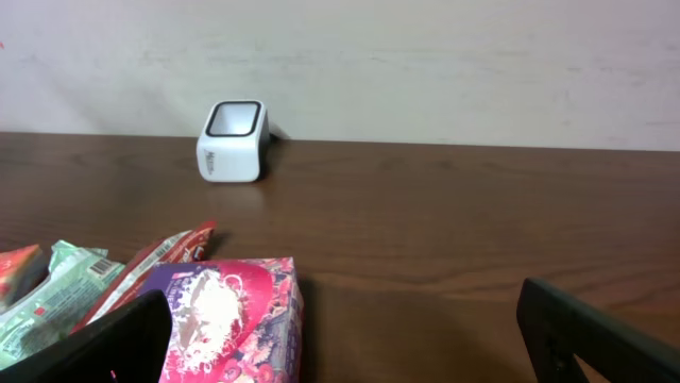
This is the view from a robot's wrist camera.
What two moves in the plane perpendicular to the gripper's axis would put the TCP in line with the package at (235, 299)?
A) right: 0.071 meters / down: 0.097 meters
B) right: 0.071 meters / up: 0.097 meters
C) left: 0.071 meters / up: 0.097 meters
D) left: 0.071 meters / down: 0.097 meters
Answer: D
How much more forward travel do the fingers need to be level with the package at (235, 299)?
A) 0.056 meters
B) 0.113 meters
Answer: B
